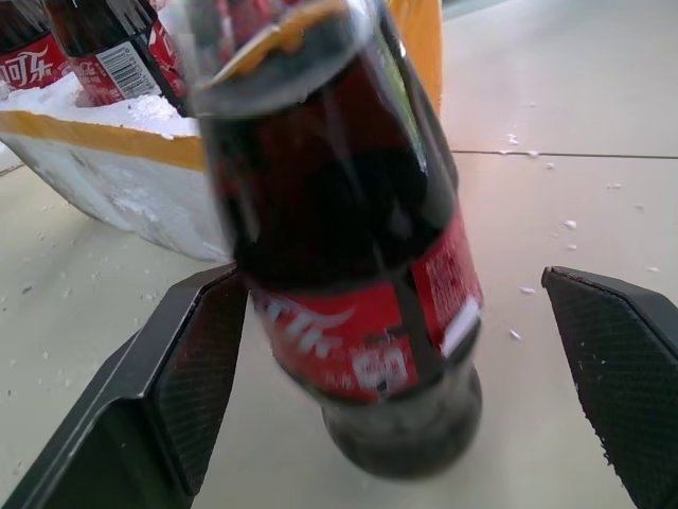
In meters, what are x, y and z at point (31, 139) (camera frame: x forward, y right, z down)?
(0.240, -0.176, -0.067)

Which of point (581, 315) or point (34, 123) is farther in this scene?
point (34, 123)

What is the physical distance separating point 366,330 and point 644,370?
4.6cm

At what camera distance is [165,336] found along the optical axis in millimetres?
65

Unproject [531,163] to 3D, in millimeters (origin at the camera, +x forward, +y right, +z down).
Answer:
(246, 117, -54)

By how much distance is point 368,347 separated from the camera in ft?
0.273

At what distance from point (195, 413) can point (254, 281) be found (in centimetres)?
2.8

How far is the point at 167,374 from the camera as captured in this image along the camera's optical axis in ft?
0.198

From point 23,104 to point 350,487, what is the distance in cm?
25.2

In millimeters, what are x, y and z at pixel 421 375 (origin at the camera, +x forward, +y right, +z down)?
(89, 19, 26)

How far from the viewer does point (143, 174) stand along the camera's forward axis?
0.196 m

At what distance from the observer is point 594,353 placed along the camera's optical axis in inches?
3.14

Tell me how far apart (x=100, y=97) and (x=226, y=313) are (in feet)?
0.576

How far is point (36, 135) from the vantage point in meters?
0.231

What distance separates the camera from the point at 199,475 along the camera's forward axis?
0.069 m

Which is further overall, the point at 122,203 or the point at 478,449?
the point at 122,203

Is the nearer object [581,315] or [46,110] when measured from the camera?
[581,315]

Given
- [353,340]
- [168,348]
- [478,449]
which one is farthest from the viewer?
[478,449]

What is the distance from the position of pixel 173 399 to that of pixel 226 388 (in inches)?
0.74

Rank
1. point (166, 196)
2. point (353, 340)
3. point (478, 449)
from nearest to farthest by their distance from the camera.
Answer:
point (353, 340) < point (478, 449) < point (166, 196)

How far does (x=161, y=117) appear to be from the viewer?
0.561 ft

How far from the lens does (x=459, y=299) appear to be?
3.54 inches
